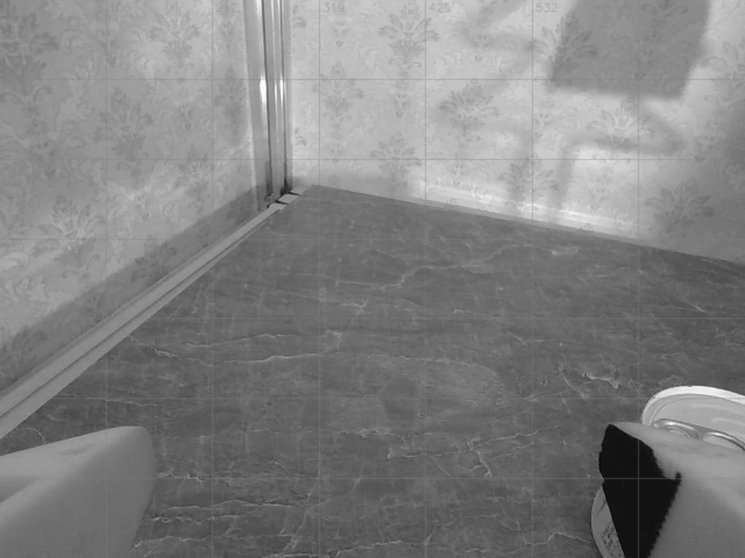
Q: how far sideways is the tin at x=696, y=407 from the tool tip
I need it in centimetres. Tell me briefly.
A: 12.9 cm to the right, more or less.
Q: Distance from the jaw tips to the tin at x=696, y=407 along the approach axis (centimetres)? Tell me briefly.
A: Still 7.3 cm.
